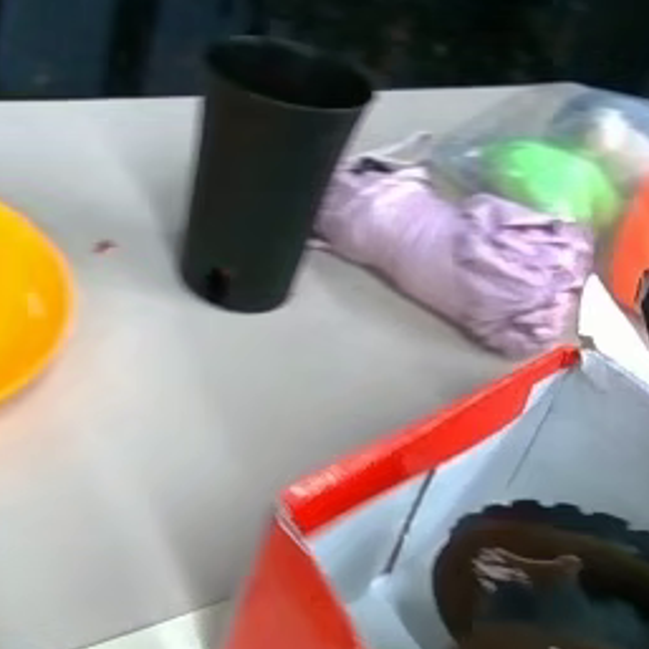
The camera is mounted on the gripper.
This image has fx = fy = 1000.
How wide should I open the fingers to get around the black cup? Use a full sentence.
The black cup is approximately 0.058 metres in width.
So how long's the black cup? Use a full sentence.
In the real world, the longest dimension of the black cup is about 0.125 metres.
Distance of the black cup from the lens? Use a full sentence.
The depth at the black cup is 0.455 metres.
